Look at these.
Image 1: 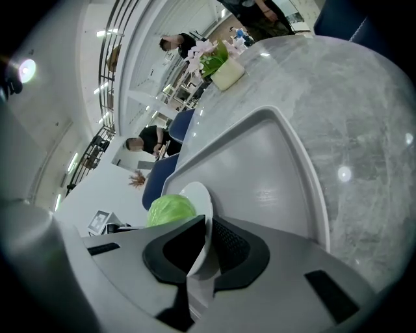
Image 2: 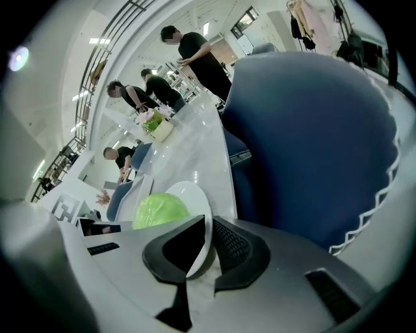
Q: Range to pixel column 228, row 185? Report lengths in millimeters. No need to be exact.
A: 122
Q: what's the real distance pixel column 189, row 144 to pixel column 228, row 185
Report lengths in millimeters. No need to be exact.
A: 181
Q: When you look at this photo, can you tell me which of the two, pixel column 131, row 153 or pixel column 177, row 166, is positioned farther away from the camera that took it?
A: pixel column 131, row 153
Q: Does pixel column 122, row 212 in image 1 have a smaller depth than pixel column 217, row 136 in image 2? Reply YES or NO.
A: NO.
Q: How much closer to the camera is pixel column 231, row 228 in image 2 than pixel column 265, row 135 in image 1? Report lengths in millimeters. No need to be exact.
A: 30
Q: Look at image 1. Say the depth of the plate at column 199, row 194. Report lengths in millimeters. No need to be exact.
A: 140
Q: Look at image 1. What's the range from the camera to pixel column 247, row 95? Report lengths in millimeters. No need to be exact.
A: 193
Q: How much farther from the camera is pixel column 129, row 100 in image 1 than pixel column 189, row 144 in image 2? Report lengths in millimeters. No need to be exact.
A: 1939
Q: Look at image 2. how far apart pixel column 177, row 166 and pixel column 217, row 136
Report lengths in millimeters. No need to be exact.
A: 121
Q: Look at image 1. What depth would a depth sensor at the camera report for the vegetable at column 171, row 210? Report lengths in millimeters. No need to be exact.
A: 129
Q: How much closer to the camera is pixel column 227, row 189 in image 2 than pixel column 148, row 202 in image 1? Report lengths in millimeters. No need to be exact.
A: 291
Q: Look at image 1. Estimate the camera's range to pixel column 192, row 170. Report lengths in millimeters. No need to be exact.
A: 231
